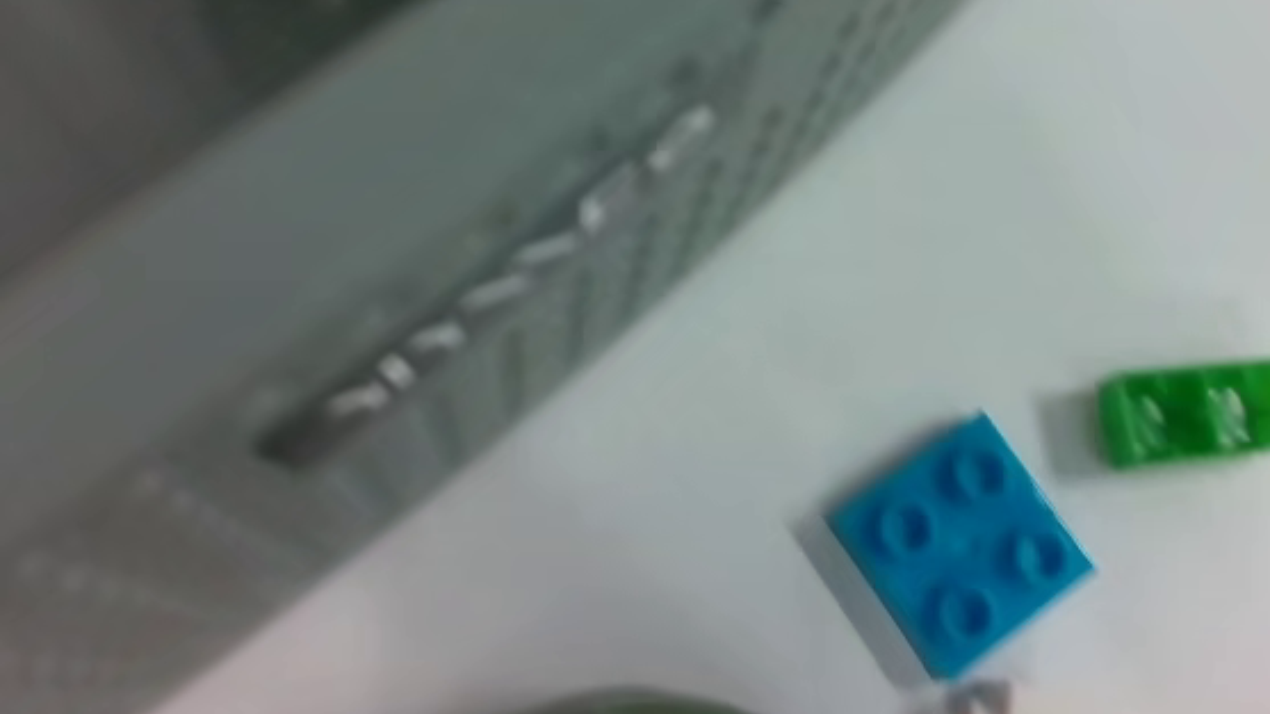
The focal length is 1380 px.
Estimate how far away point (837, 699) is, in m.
0.231
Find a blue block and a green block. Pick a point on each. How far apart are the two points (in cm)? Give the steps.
Blue block: pixel (958, 541), depth ≈ 23.0 cm
Green block: pixel (1205, 411), depth ≈ 24.0 cm
Gap in the image plane ≈ 4.9 cm
Depth gap = 24.0 − 23.0 = 1.0 cm
Distance = √(gap in the image plane² + depth gap²) = √(4.9² + 1.0²) = 5.0 cm
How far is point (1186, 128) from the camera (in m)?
0.270
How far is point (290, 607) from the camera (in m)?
0.223
